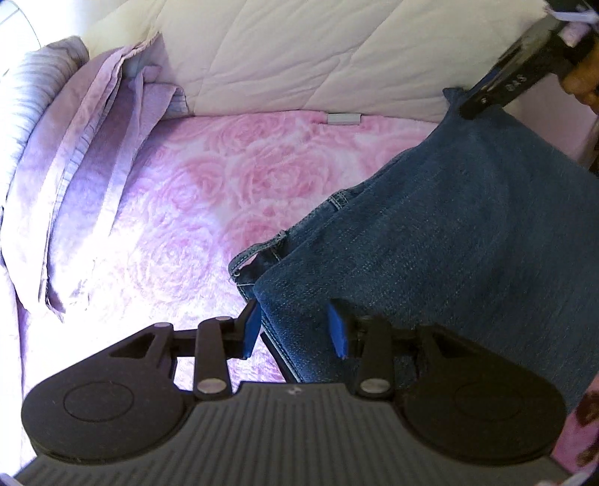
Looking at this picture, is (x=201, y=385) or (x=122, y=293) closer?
(x=201, y=385)

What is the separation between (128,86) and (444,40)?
0.466 metres

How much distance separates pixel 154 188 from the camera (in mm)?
399

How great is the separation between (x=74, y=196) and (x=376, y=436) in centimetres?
46.4

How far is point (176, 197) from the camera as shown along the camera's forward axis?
386mm

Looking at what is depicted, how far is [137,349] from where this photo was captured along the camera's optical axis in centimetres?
8.0

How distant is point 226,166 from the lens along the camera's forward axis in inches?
15.34

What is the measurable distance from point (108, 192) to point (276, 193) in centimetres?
27.1

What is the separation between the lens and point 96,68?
27.4 centimetres

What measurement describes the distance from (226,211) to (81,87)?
1.013ft

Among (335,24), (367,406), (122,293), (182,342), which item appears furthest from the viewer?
(122,293)

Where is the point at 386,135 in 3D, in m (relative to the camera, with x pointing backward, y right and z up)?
(-0.335, 0.118, 0.144)

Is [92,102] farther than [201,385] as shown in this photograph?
Yes

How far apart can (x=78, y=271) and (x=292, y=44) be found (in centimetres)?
46.0

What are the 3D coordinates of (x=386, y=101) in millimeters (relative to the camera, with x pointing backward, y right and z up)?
(-301, 110, 177)

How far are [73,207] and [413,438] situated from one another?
47.2 centimetres

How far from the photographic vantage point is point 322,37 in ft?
0.872

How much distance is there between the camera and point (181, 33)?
0.301m

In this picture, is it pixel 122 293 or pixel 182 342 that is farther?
pixel 122 293

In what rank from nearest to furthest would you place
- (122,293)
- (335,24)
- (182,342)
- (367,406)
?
1. (367,406)
2. (182,342)
3. (335,24)
4. (122,293)

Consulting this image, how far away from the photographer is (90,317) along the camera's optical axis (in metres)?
0.340

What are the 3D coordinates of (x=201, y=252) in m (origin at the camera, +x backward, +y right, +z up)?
(-0.337, -0.119, -0.010)

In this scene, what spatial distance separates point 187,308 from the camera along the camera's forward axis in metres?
0.307
